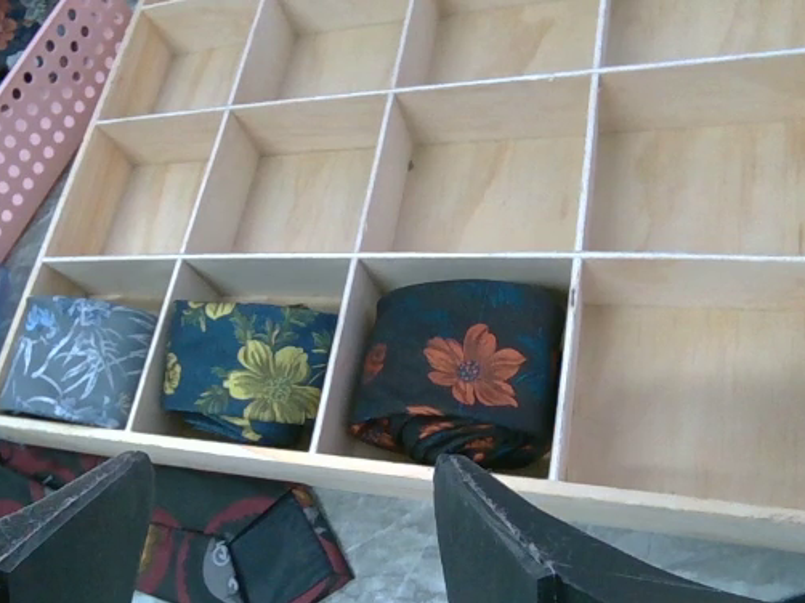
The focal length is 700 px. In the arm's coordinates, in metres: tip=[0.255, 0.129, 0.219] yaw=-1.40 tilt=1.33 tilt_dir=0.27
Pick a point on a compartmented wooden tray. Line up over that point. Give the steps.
Compartmented wooden tray: at (238, 183)
Going straight down, the gripper lands at: (474, 599)
Offset right in the picture ≈ -0.124 m
Offset up in the picture ≈ 0.264 m
Picture right, in the arm's axes = (cos(yaw), sin(yaw)) = (cos(-1.40), sin(-1.40)) = (0.170, -0.985)
Picture up, in the arm's axes = (-sin(yaw), cos(yaw)) = (0.985, 0.170)
Move = offset right × picture right + offset up × picture up = -0.124 × (0.170, -0.985) + 0.264 × (0.985, 0.170) = (0.239, 0.167) m
New position = tip + move = (0.255, 0.129) + (0.239, 0.167) = (0.494, 0.296) m
Distance to move = √(0.239² + 0.167²) = 0.292 m
Lined up to begin with (within 0.02 m)? 0.292 ≥ 0.02, so no
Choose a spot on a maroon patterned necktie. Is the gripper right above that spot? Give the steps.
Maroon patterned necktie: at (242, 560)
Going straight down, the gripper lands at: (474, 599)
Offset right in the picture ≈ -0.118 m
Offset up in the picture ≈ 0.025 m
Picture right, in the arm's axes = (cos(yaw), sin(yaw)) = (cos(-1.40), sin(-1.40)) = (0.170, -0.985)
Picture up, in the arm's axes = (-sin(yaw), cos(yaw)) = (0.985, 0.170)
Move = offset right × picture right + offset up × picture up = -0.118 × (0.170, -0.985) + 0.025 × (0.985, 0.170) = (0.005, 0.120) m
New position = tip + move = (0.255, 0.129) + (0.005, 0.120) = (0.260, 0.249) m
Distance to move = √(0.005² + 0.120²) = 0.120 m
Lined up (within 0.02 m)? 0.120 ≥ 0.02, so no
